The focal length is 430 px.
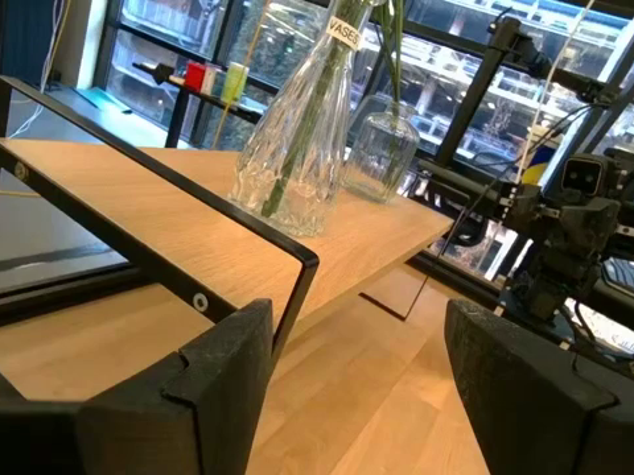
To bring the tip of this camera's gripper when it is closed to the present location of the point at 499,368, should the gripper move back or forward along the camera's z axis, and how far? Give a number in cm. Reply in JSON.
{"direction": "back", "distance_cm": 3.4}

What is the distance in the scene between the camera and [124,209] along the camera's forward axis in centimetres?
21.3

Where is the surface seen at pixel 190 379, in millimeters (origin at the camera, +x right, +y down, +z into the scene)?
(-19, 21, 64)

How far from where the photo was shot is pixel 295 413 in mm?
337

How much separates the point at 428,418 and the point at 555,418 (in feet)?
1.223

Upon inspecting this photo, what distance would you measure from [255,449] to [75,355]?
5.71 inches

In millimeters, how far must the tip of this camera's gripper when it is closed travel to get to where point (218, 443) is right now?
50

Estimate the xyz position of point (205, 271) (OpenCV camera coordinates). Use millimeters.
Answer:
(-50, 15, 189)

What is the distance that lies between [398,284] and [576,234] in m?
0.256

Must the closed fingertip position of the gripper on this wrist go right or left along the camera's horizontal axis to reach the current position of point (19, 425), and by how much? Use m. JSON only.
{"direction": "left", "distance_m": 0.033}

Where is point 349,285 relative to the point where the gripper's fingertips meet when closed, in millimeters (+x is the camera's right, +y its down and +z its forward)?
(9, 5, 116)

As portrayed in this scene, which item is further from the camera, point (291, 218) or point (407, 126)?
point (407, 126)

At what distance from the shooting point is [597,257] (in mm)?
624

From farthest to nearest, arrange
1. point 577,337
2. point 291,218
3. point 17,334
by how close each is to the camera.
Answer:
point 577,337 > point 17,334 > point 291,218

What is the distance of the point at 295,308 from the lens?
16.2 cm

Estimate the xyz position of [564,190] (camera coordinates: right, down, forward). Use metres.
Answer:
(0.339, -0.064, 0.590)

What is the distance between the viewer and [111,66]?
3.707 m

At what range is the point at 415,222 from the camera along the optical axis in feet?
1.420

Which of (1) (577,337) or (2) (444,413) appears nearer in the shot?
(2) (444,413)

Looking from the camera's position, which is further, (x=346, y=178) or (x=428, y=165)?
(x=428, y=165)

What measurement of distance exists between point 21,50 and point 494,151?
360.9 cm

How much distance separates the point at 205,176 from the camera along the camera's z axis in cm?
30.6

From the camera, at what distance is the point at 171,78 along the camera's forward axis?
228.3cm

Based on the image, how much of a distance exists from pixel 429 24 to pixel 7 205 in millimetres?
2854

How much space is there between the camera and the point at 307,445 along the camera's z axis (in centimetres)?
31.2

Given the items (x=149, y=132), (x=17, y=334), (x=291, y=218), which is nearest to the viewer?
(x=291, y=218)

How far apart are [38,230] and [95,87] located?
91.72 inches
